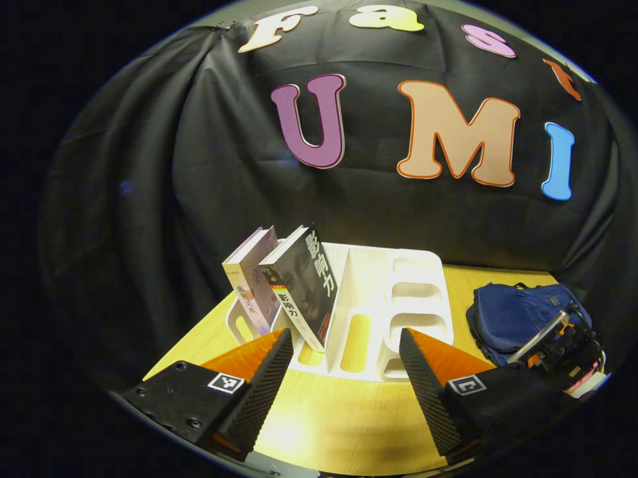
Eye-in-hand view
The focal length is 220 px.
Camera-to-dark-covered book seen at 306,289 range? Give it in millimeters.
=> ~318 millimetres
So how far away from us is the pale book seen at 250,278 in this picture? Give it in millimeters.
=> ~276 millimetres
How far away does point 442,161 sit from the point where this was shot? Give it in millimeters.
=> ~415 millimetres
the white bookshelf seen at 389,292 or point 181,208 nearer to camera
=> The white bookshelf seen at 389,292
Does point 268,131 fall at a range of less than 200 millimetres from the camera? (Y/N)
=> N
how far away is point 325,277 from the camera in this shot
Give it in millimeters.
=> ~385 millimetres
